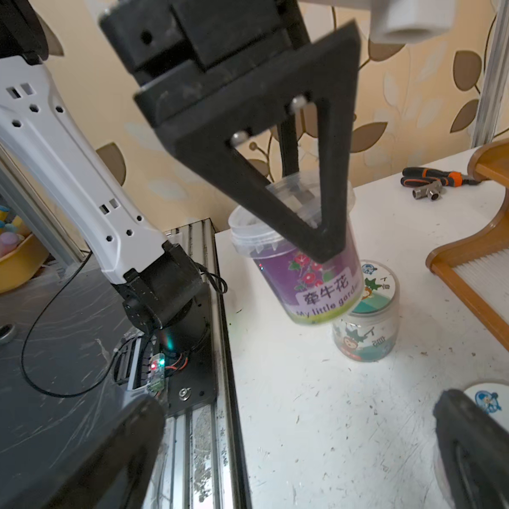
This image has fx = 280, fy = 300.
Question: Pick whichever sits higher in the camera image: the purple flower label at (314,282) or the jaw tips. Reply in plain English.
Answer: In the camera image, the purple flower label at (314,282) appears higher than the jaw tips.

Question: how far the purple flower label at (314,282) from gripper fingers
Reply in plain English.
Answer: 5.9 cm.

